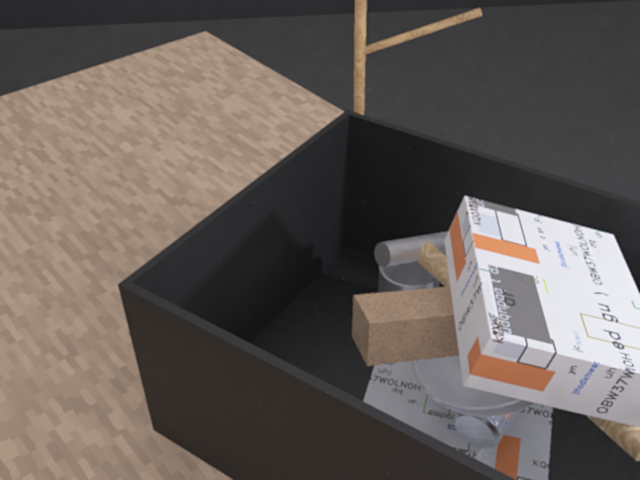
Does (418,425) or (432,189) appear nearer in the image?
(418,425)

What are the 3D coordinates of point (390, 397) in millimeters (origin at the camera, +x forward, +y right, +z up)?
(890, 82, -183)

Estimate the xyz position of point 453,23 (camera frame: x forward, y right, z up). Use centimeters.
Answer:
(99.7, 17.4, 28.1)

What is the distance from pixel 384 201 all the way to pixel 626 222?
1.023 feet

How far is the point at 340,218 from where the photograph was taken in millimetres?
1054

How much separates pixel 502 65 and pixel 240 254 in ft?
7.625

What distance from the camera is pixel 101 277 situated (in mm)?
1070

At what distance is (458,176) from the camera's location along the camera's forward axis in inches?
36.38

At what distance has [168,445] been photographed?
2.778ft

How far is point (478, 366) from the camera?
24.87 inches

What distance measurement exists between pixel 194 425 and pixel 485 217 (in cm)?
36.5

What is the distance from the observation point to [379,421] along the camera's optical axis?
59.7cm

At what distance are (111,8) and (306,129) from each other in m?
2.234

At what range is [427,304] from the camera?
29.83 inches

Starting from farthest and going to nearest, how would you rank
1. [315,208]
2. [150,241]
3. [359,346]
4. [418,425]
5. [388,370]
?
[150,241], [315,208], [388,370], [418,425], [359,346]

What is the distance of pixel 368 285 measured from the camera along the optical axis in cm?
104.2

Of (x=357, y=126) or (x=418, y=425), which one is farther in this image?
(x=357, y=126)
